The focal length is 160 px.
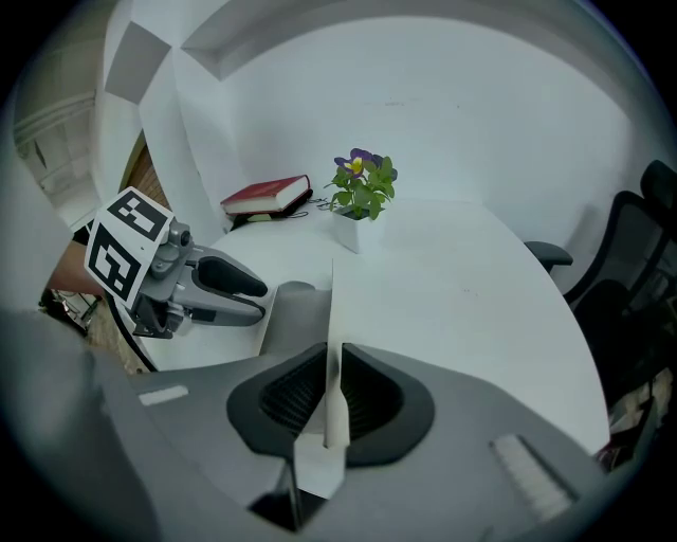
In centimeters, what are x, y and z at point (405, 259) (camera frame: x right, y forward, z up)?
(10.7, 23.6, 1.2)

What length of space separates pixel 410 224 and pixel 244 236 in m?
0.423

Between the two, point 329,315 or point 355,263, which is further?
point 355,263

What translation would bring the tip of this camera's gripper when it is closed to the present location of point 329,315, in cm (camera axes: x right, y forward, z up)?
(-0.1, 7.4, -0.3)

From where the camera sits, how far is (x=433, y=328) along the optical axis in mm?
147

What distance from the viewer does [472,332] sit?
132 mm

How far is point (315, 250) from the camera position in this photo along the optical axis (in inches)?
11.69

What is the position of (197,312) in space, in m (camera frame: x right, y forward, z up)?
(-0.133, 0.121, -0.043)

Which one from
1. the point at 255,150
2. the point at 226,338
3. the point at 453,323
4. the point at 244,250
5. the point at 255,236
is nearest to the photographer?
the point at 453,323

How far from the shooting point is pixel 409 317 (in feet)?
0.536

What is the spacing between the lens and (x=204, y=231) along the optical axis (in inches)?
18.34

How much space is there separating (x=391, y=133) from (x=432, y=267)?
377mm

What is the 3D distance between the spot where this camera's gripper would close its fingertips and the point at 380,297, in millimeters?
105

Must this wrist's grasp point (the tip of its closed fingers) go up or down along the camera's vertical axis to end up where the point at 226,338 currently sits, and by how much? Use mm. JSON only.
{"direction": "down", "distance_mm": 34}

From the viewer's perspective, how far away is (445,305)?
0.538 ft

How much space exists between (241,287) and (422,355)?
0.741 ft

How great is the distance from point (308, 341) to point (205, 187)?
1.874 feet

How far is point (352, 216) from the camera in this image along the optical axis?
249mm

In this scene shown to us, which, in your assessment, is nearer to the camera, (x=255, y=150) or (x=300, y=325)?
(x=300, y=325)

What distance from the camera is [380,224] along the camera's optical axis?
23.8 cm

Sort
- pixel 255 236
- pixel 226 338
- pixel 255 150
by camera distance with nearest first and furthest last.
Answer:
pixel 226 338, pixel 255 236, pixel 255 150

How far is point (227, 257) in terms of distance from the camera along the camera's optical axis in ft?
0.609

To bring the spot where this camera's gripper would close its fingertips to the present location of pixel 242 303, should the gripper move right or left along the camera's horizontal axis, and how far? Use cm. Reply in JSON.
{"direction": "left", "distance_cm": 9.1}

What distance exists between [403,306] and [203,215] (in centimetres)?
65.0

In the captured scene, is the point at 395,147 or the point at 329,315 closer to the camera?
the point at 329,315

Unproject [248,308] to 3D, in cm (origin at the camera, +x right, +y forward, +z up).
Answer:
(-9.3, 15.2, -4.3)
